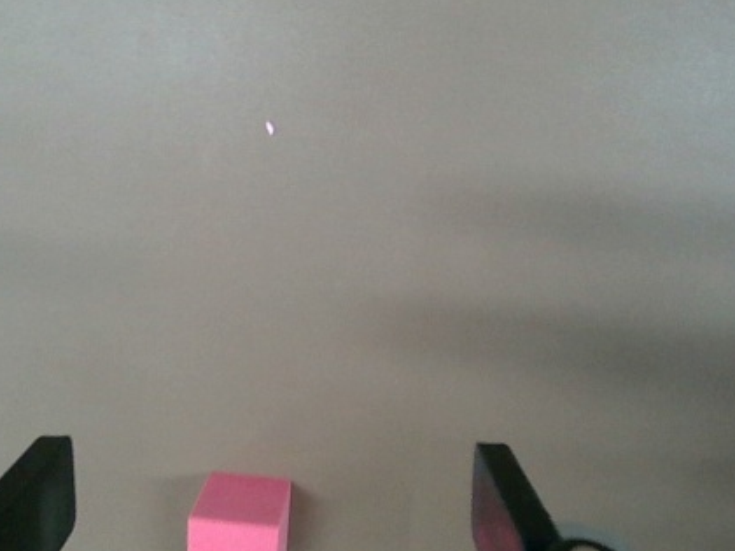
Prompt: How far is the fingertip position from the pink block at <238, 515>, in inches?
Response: 12.5 in away.

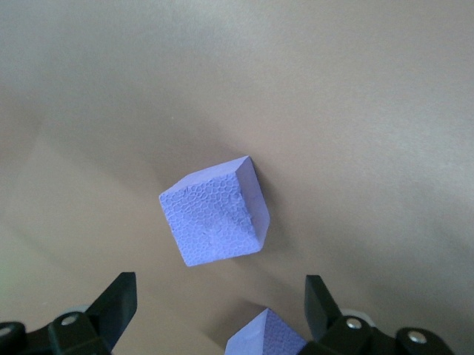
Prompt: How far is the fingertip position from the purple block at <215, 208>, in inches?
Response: 2.1 in away.

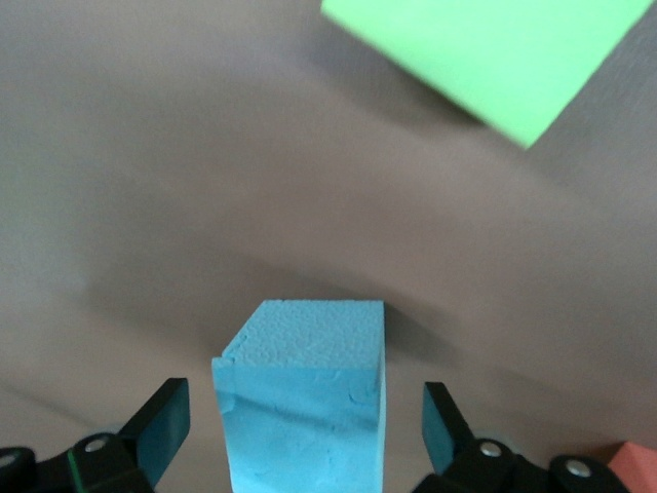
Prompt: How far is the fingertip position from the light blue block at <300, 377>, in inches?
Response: 1.6 in away.

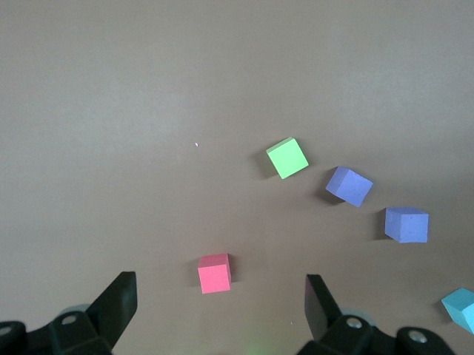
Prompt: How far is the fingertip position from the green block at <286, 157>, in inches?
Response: 16.8 in away.

